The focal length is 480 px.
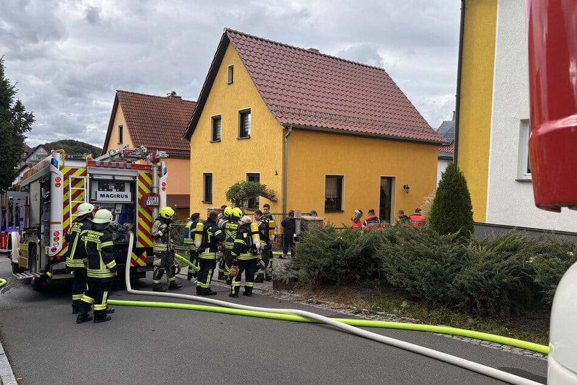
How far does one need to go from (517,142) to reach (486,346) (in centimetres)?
540

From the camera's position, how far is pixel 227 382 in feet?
15.2

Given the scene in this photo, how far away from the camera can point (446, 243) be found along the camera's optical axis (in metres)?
7.26

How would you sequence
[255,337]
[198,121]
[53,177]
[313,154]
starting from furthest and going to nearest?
1. [198,121]
2. [313,154]
3. [53,177]
4. [255,337]

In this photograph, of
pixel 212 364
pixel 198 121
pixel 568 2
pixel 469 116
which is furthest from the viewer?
pixel 198 121

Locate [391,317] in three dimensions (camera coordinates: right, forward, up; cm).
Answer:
(148, 692, -180)

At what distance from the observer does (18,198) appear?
10148mm

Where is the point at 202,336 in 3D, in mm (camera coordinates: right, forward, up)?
(-1098, 6109, -1836)

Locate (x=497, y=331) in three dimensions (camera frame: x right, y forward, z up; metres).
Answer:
(2.65, 6.08, -1.77)

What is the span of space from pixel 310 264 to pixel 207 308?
2097 mm

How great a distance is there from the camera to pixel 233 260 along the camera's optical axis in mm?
8930

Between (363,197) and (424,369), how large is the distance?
14109 millimetres

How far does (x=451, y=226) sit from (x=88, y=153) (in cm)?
723

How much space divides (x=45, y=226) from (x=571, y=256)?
27.8 ft

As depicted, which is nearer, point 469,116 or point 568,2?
point 568,2

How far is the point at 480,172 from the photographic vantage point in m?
10.3

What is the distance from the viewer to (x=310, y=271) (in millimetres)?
8633

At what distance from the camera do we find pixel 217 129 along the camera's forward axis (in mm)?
20891

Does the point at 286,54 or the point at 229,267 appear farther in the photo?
the point at 286,54

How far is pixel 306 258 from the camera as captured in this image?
8.66 metres

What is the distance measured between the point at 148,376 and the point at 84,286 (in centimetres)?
318

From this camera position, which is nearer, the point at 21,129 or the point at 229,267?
the point at 229,267

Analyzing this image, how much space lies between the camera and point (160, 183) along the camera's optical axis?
32.8ft
